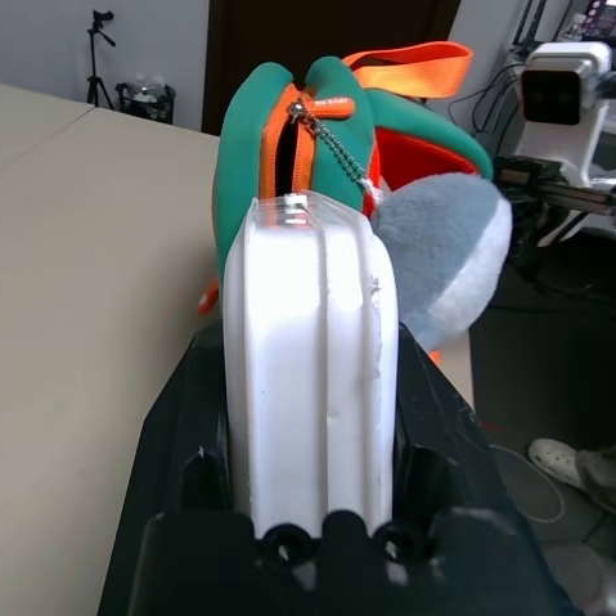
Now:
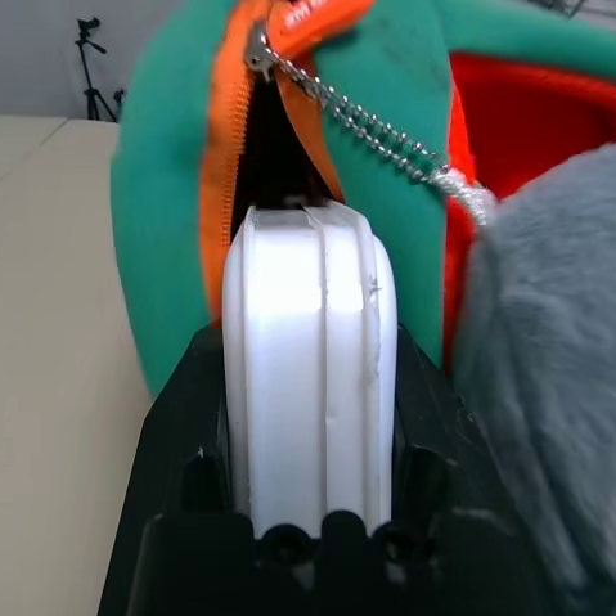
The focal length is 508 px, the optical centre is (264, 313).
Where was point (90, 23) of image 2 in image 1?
[104, 16]
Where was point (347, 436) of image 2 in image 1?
moved
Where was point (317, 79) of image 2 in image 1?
[316, 130]
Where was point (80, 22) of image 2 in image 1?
[95, 13]
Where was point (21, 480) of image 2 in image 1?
[68, 360]
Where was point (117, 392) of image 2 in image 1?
[137, 316]
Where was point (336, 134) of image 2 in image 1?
[321, 157]
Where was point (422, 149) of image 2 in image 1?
[359, 170]
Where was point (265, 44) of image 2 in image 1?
[294, 109]
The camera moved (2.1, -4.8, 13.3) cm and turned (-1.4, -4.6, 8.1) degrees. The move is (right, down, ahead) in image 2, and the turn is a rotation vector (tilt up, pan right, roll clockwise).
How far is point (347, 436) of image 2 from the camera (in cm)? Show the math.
In image 1: it moved, so can't triangulate
Depth by eye ≈ 8.9 cm
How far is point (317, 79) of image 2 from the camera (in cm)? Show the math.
In image 1: (316, 130)
Lens distortion: small
Corrected for the turn = (316, 130) rotated by (1.4, 4.6, -8.1) degrees = (330, 106)
Parallax in y = 106 - 79 = 27 px
Pixels from centre = 106 - 313 = -207 px
Depth = (focal length × move down - pixels from centre × move ahead) / parallax = (508 × (-4.8) - (-207) × 13.3) / 27 = (-2438.4 - (-2753.1)) / 27 = 314.7 / 27 = 11.7 cm
